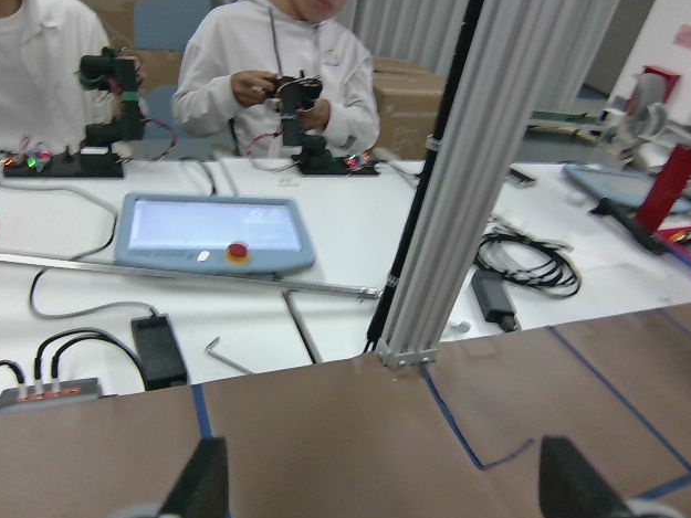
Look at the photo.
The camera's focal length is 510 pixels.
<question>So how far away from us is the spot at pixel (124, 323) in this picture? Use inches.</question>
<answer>Approximately 25.7in</answer>
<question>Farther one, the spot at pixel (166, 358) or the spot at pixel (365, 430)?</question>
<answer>The spot at pixel (166, 358)</answer>
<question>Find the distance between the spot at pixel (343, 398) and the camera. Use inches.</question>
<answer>Approximately 21.1in</answer>
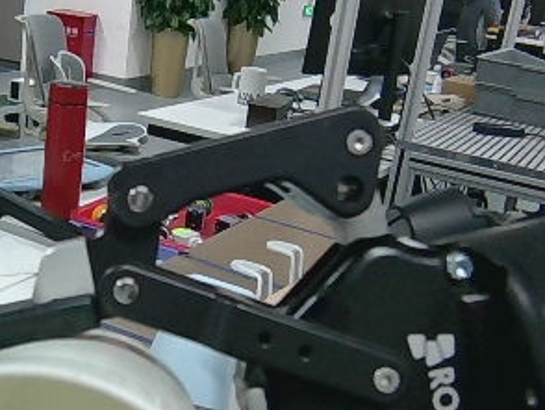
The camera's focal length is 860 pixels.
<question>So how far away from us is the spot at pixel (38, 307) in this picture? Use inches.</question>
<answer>Approximately 6.8in</answer>
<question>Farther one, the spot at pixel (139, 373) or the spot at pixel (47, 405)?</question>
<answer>The spot at pixel (47, 405)</answer>
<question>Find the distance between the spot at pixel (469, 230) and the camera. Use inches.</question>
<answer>Approximately 8.0in</answer>
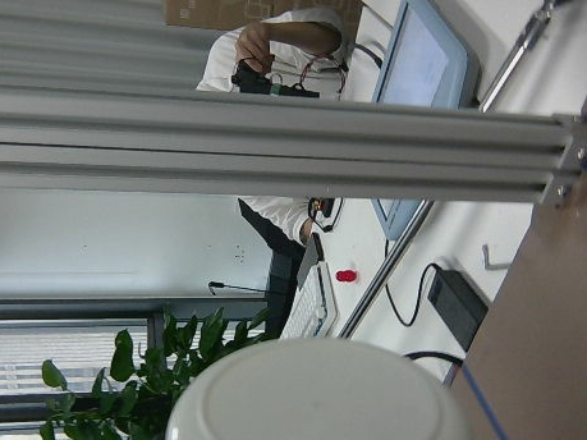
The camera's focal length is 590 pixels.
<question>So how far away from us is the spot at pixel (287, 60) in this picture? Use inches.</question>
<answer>Approximately 55.1in</answer>
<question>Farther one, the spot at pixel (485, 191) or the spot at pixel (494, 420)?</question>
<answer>The spot at pixel (494, 420)</answer>
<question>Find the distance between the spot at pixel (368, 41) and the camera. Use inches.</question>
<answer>Approximately 41.1in</answer>
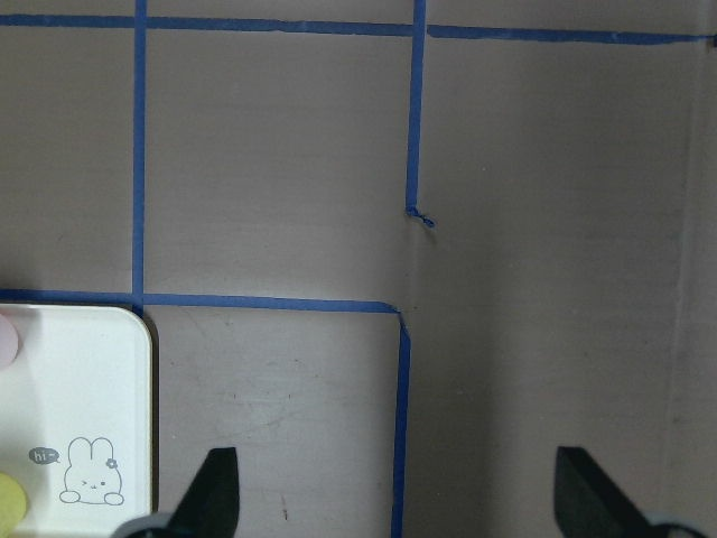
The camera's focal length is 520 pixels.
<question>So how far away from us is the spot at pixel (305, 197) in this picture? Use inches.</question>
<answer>Approximately 18.0in</answer>
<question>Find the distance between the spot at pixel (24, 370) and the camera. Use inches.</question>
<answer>Approximately 18.5in</answer>
